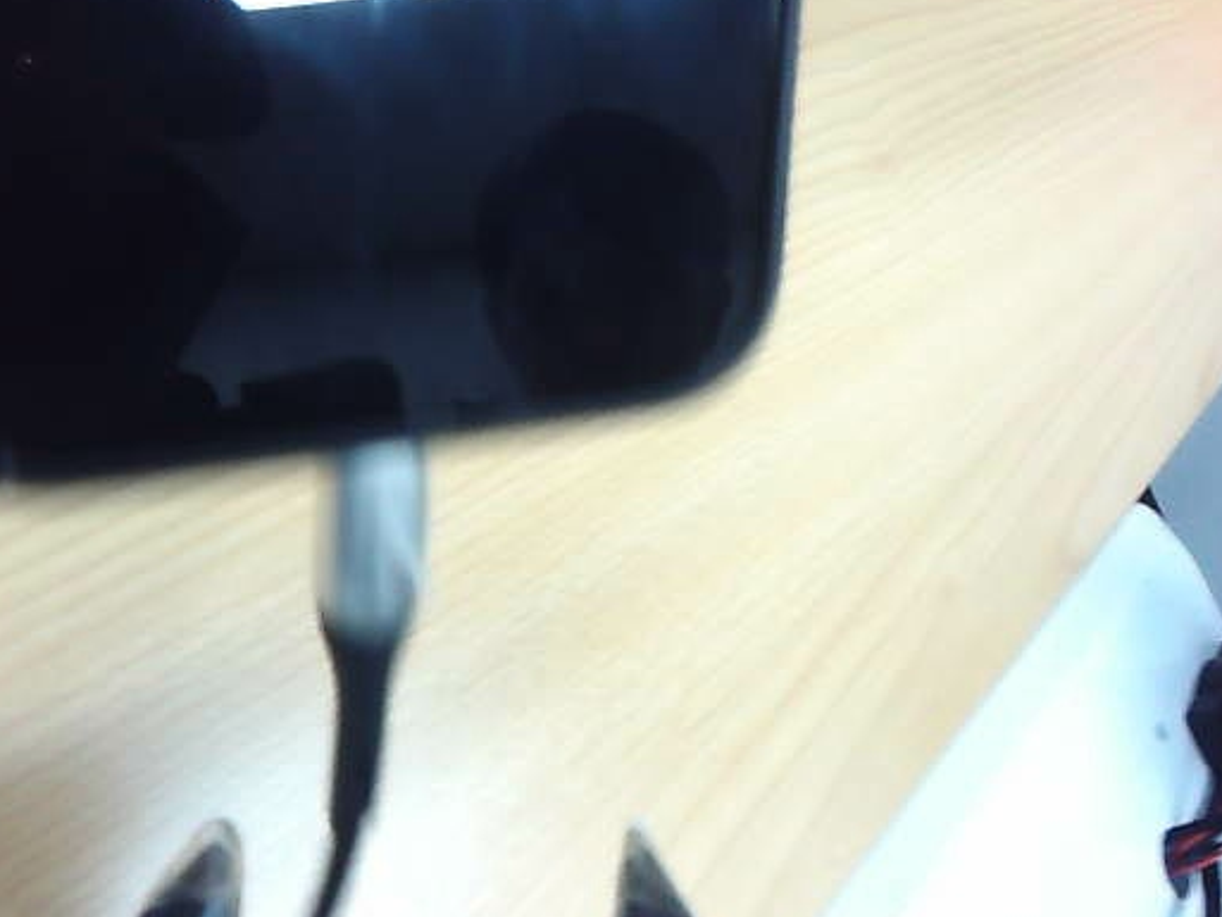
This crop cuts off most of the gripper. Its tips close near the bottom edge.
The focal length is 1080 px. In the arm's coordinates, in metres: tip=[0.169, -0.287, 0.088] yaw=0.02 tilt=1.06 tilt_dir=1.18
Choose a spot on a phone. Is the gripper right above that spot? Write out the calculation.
Phone: at (186, 165)
Going straight down, the gripper lands at: (168, 885)
Gap right in the picture ≈ -0.036 m
Gap up in the picture ≈ 0.047 m
Picture right, in the arm's axes = (cos(yaw), sin(yaw)) = (cos(0.02), sin(0.02)) = (1.000, 0.020)
Picture up, in the arm's axes = (-sin(yaw), cos(yaw)) = (-0.020, 1.000)
Move = gap right × picture right + gap up × picture up = -0.036 × (1.000, 0.020) + 0.047 × (-0.020, 1.000) = (-0.037, 0.046) m
New position = tip + move = (0.169, -0.287) + (-0.037, 0.046) = (0.132, -0.241) m
Length of the move = √((-0.037)² + 0.046²) = 0.059 m
Lined up (within 0.02 m)? 0.059 ≥ 0.02, so no
